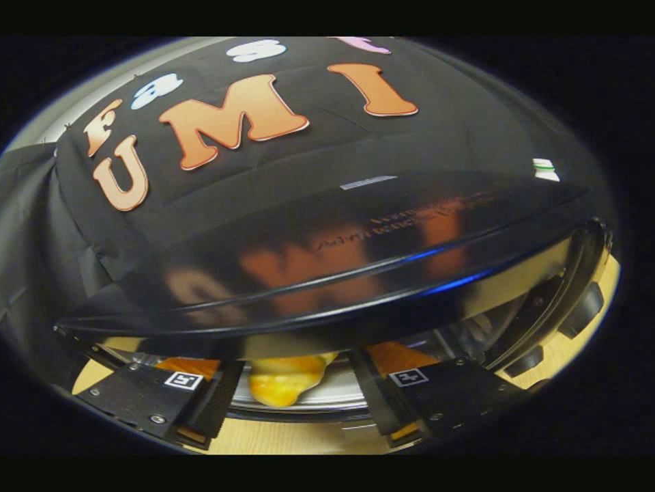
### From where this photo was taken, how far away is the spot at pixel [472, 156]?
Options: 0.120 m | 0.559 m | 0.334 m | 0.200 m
0.559 m

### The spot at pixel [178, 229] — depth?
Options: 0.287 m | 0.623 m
0.623 m

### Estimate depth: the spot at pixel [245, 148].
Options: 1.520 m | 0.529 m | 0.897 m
0.529 m

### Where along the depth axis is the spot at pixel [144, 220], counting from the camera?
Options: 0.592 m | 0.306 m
0.592 m

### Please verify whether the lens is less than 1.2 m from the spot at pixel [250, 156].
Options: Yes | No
Yes

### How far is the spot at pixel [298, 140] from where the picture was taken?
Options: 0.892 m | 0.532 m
0.532 m

